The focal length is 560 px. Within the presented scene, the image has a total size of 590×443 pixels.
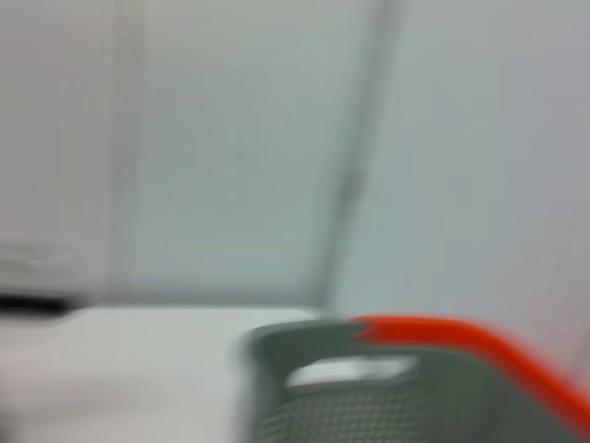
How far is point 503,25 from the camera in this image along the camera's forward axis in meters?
0.573

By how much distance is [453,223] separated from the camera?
611 mm

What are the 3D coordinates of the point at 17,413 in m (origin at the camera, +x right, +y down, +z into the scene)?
(-0.263, 0.175, 0.522)

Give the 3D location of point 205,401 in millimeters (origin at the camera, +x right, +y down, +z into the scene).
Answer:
(-100, 186, 591)

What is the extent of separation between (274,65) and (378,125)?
15.2 cm

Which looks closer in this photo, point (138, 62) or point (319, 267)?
point (138, 62)

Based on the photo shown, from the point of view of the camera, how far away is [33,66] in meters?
0.588

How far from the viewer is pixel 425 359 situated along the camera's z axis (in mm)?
475

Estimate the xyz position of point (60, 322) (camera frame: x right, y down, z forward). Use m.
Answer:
(-0.281, 0.114, 0.659)

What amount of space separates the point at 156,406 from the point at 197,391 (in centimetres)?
4.8

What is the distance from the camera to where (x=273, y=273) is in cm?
81.5

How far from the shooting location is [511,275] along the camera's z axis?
55.0cm

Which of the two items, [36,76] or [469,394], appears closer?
[469,394]

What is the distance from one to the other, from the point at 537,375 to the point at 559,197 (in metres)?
0.165

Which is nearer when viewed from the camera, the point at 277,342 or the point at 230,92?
the point at 277,342

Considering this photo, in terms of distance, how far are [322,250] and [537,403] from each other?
42.6cm

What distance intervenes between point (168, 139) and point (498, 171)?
378mm

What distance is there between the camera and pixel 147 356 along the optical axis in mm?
638

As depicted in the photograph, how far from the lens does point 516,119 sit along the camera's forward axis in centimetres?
53.7

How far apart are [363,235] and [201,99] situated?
275 millimetres

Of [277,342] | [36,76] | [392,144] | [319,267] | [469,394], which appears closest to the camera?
[277,342]

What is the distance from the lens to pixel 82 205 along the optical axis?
0.675m

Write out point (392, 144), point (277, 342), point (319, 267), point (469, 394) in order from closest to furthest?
point (277, 342)
point (469, 394)
point (392, 144)
point (319, 267)
